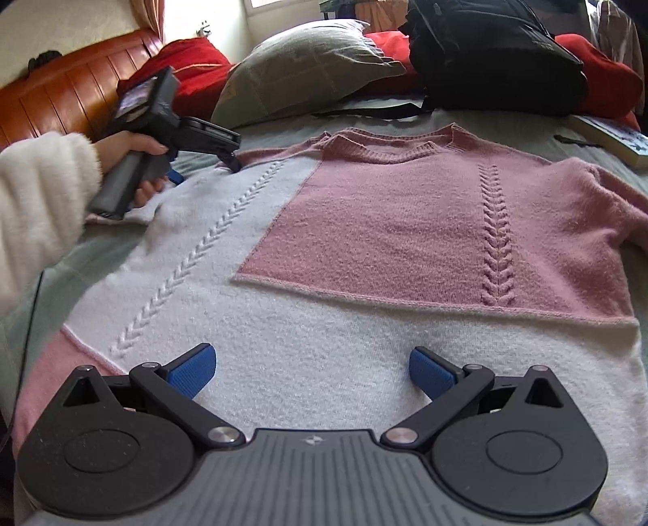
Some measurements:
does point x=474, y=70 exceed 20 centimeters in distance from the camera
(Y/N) Y
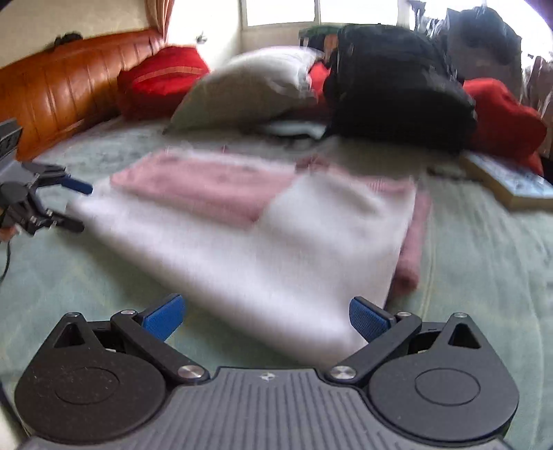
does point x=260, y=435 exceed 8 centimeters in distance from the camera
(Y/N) N
